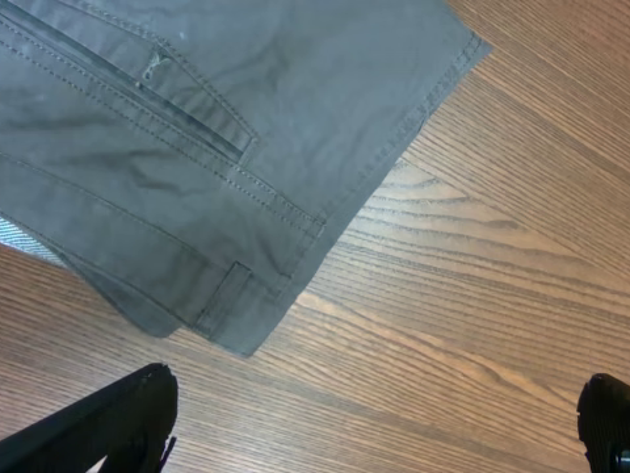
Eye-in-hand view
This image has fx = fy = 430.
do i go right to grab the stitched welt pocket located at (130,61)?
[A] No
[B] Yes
A
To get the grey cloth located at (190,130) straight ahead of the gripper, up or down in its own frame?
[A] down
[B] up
B
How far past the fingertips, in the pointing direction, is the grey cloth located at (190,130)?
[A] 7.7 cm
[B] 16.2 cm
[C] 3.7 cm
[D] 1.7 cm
B
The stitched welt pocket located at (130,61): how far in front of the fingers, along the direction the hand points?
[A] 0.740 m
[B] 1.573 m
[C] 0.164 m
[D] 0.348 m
C
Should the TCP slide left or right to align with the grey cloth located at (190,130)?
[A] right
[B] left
B
